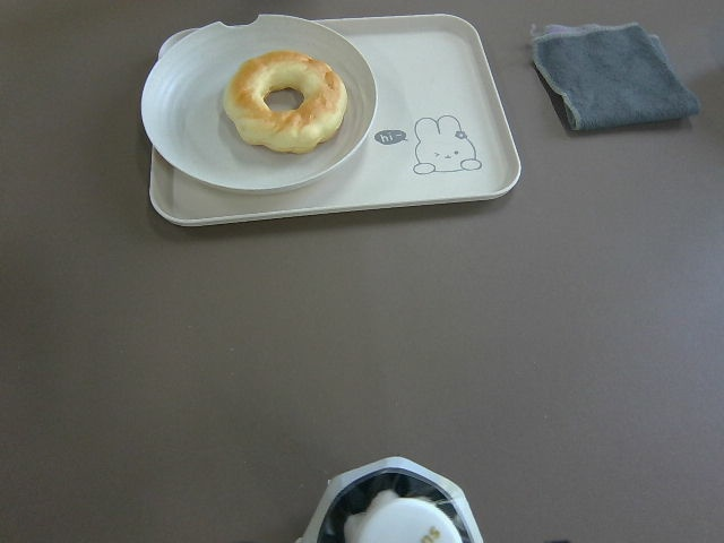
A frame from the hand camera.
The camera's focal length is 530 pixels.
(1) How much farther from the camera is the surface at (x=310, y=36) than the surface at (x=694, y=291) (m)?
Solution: by 0.082 m
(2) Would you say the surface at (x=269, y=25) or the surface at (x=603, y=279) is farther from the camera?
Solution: The surface at (x=269, y=25) is more distant.
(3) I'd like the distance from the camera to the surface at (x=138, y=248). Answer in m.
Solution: Maybe 0.410 m.
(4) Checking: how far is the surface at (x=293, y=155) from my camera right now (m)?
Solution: The surface at (x=293, y=155) sits about 0.447 m away.
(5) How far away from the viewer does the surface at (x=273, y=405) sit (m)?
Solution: Depth: 0.359 m.
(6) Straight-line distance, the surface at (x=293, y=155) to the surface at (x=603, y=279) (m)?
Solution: Around 0.271 m, point to point.
